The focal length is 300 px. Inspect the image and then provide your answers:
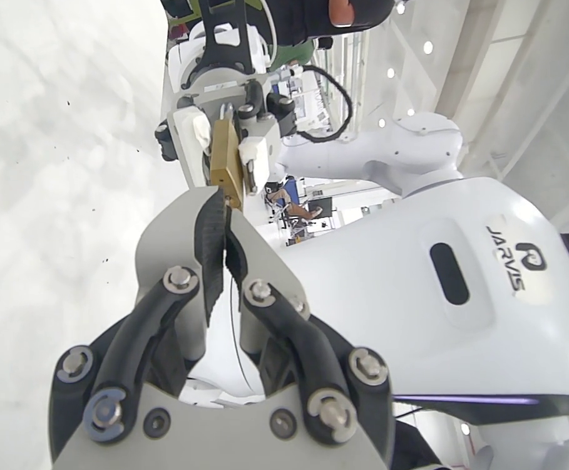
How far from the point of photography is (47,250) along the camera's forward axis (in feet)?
0.666

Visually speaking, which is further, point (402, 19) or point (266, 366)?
point (402, 19)

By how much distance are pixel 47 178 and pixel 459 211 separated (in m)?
0.434

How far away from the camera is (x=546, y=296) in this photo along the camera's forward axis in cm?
33.2

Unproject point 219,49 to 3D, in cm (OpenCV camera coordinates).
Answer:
(-5.0, -14.8, 22.3)

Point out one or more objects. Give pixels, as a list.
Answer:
- thin key (228, 201)

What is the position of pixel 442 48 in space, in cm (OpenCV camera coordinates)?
(240.4, -281.9, 468.3)

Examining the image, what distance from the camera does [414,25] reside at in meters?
4.925

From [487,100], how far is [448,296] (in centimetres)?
564.1

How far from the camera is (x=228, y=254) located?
11.1 cm

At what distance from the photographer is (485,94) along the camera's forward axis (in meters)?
4.685

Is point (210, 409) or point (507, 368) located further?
point (507, 368)

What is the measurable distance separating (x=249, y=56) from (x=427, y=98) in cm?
608.3

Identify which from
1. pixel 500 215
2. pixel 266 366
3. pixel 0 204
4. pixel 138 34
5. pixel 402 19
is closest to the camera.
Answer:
pixel 266 366

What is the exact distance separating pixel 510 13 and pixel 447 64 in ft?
3.441

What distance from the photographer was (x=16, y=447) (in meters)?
0.158

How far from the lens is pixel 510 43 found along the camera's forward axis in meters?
4.003

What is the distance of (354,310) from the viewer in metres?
0.392
